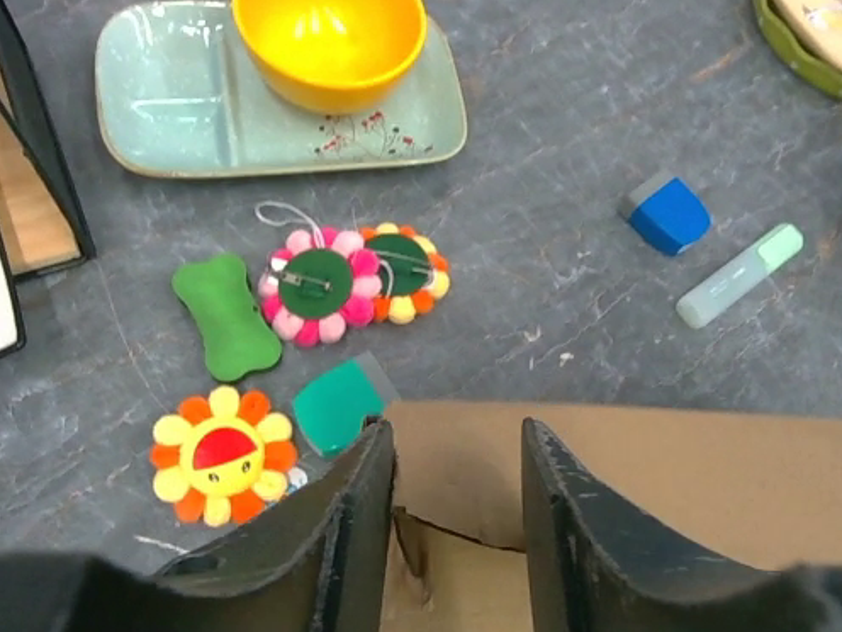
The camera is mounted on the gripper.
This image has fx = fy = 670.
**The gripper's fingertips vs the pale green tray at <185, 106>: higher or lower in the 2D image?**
lower

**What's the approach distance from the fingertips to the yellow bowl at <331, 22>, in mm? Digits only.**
347

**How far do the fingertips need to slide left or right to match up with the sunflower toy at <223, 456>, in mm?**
left: 117

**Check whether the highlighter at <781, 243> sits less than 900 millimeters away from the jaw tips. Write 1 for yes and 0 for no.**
1

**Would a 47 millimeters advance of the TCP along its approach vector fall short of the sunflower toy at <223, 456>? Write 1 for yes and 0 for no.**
1

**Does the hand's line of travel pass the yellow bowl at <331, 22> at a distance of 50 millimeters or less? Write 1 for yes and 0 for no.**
0

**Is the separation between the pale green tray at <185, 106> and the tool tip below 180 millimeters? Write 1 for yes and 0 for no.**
0

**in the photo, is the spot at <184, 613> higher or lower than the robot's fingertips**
lower

